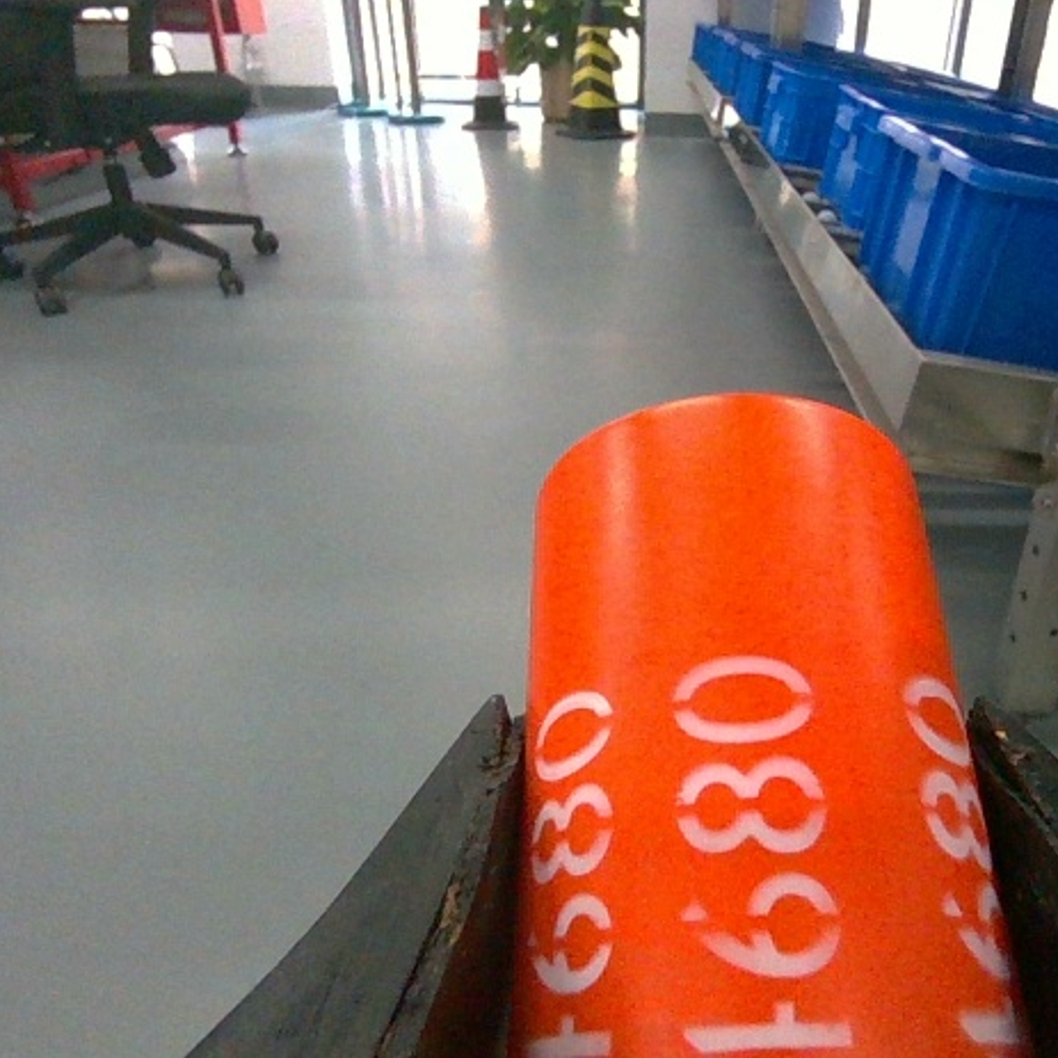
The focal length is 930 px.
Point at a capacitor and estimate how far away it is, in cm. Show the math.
Position in the image: (736, 647)
Opposite edges: (526, 725), (963, 725)
Size in the image = 963 - 526 = 437 px
Actual size ≈ 3.8 cm
Distance = focal length * actual size / size in the image = 930 * 3.8 / 437 = 8.1 cm
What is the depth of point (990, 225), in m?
0.778
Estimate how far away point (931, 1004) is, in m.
0.069
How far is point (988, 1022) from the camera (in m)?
0.065
